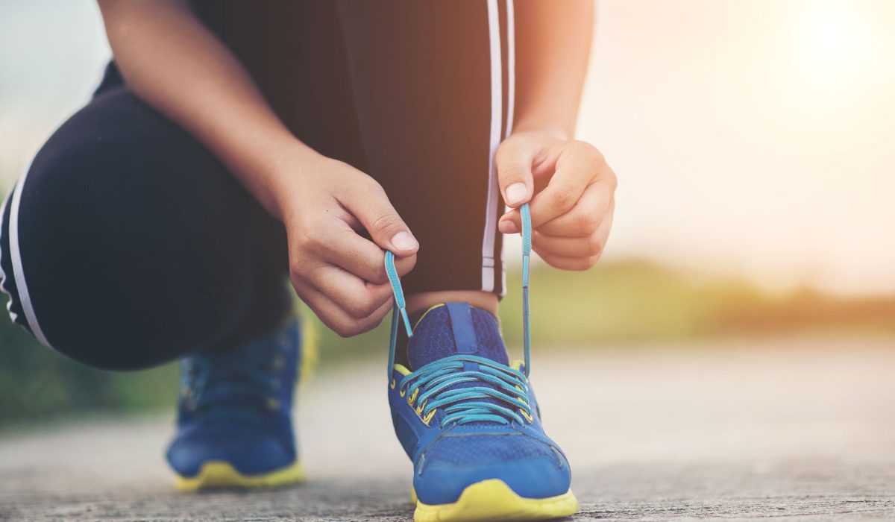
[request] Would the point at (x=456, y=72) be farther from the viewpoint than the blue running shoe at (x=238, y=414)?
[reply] Nope
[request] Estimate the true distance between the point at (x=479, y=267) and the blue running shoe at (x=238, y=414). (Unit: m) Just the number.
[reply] 0.305
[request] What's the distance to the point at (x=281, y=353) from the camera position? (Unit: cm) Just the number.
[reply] 105.0
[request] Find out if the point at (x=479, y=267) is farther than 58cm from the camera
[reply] Yep
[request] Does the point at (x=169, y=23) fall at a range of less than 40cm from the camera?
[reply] Nope
